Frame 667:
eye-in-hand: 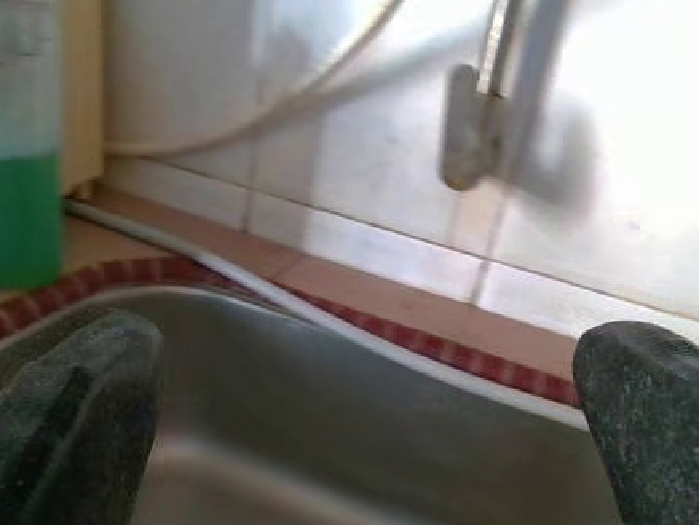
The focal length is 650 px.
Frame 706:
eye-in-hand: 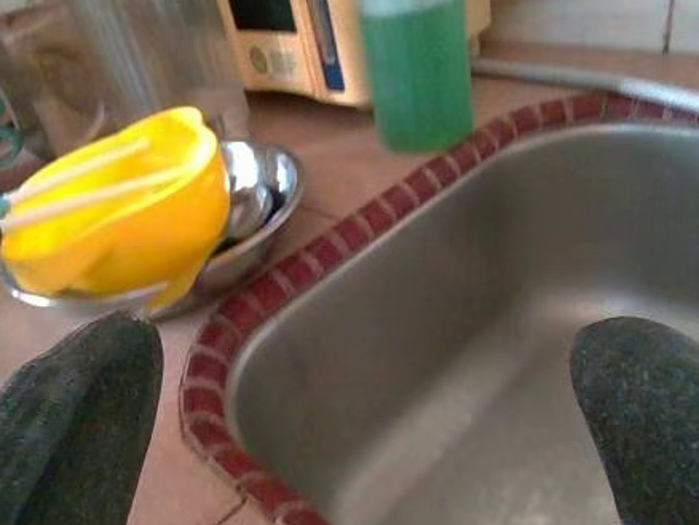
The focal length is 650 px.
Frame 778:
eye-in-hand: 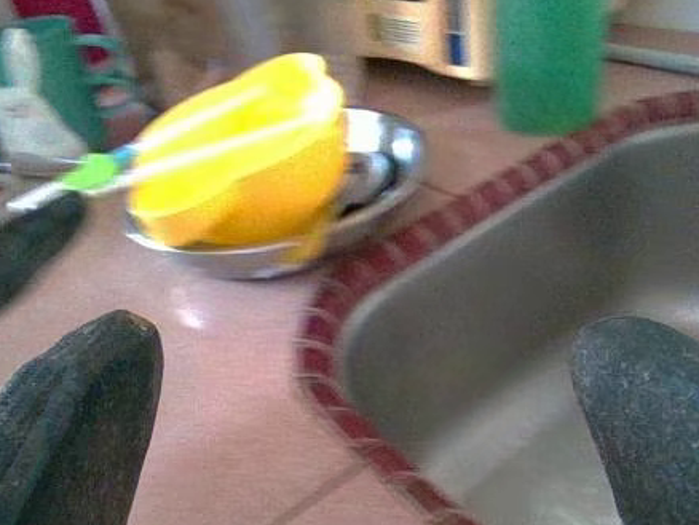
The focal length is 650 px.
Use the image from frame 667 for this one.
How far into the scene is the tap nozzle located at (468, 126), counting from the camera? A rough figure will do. I'd say 358mm.
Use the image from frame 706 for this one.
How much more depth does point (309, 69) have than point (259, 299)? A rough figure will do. 127mm farther.
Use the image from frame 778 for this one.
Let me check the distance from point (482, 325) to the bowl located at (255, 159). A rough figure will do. It's about 160mm.
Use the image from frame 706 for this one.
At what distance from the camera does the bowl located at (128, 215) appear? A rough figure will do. I'd say 268mm.
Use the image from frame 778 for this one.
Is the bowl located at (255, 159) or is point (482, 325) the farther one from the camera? The more distant is point (482, 325).
